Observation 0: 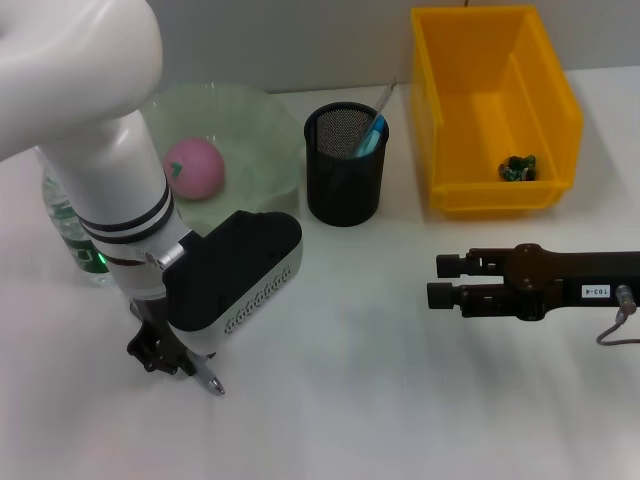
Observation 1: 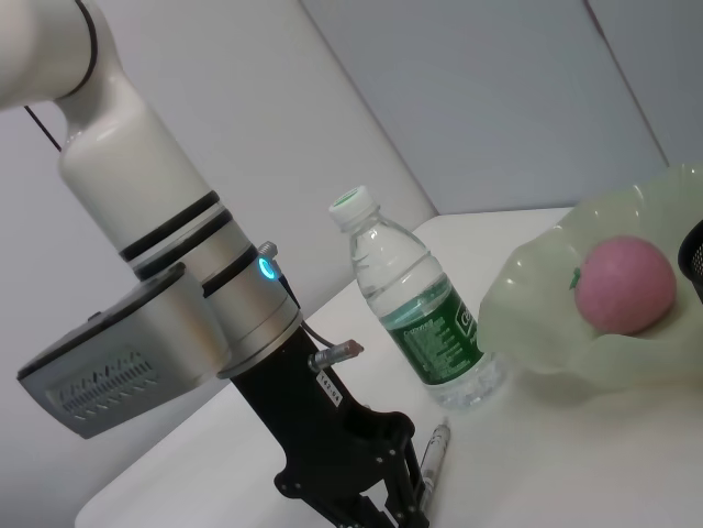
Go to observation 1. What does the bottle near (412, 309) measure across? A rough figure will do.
6 centimeters
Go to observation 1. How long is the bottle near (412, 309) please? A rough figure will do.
18 centimeters
